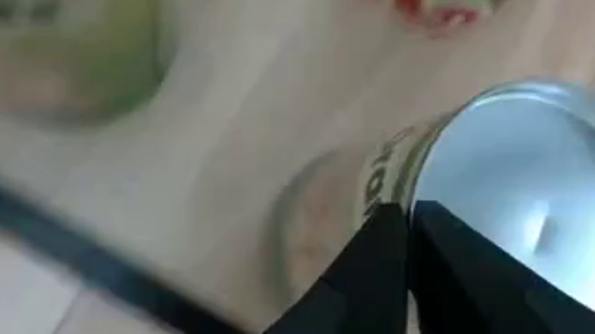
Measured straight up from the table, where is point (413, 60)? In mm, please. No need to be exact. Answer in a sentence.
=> Measured up from the table, point (413, 60) is at 0 mm.
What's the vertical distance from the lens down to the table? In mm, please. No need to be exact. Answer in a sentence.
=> The camera is 324 mm above the table.
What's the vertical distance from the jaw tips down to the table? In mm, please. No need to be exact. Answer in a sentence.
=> To bring its tips level with the table, the hand must descend 220 mm.
